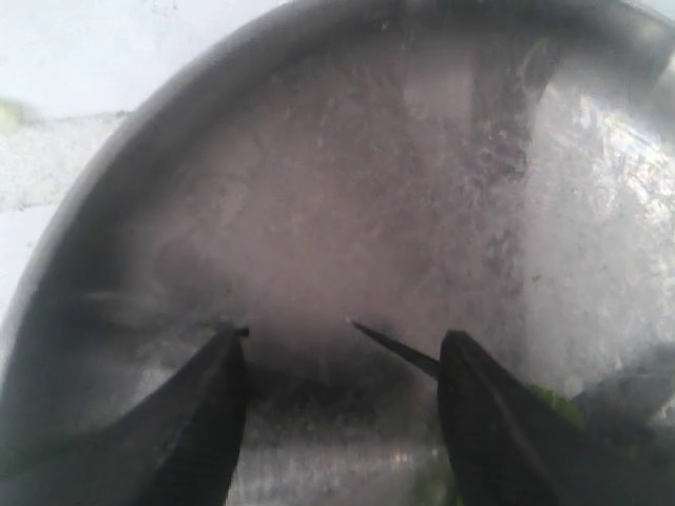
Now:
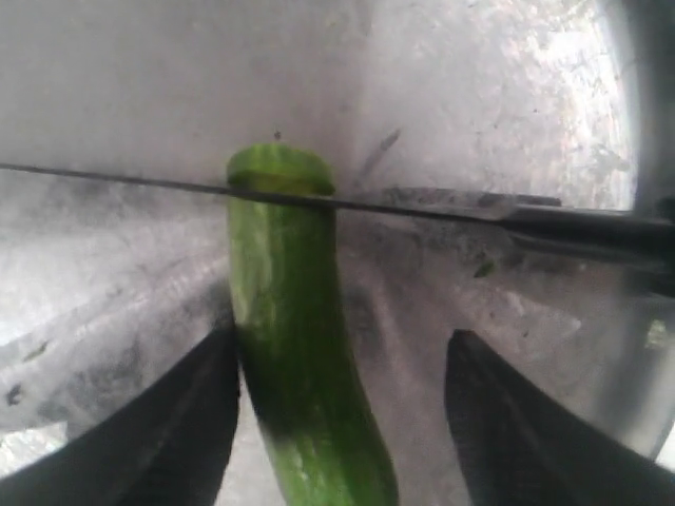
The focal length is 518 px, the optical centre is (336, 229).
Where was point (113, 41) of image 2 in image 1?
[366, 274]
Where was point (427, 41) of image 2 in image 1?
[613, 302]
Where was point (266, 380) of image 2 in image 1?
moved
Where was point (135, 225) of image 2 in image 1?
[351, 432]
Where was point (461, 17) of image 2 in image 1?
[644, 284]
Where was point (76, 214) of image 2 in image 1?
[309, 414]
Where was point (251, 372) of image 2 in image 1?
moved
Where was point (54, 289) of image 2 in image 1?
[277, 480]
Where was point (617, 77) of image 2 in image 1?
out of view
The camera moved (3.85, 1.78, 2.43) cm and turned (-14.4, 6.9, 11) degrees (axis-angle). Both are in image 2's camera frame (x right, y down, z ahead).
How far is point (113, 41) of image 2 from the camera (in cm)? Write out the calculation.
In image 1: (366, 274)
Lens distortion: small
With the camera's turn undone = (366, 274) rotated by (14.4, -6.9, -11) degrees = (299, 143)
Disparity in x = 299 - 113 = 186 px
Pixels from centre = 299 - 336 = -37 px
Depth = (focal length * move right - pixels from centre * move ahead) / disparity = (518 * 3.85 - (-37) * 2.43) / 186 = (1994.3 - (-89.91)) / 186 = 2084.21 / 186 = 11.2 cm
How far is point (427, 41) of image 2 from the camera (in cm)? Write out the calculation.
In image 1: (613, 302)
Lens distortion: small
With the camera's turn undone = (613, 302) rotated by (14.4, -6.9, -11) degrees = (535, 125)
Disparity in x = 535 - 427 = 108 px
Pixels from centre = 535 - 336 = 199 px
Depth = (focal length * move right - pixels from centre * move ahead) / disparity = (518 * 3.85 - 199 * 2.43) / 108 = (1994.3 - 483.57) / 108 = 1510.73 / 108 = 14.0 cm
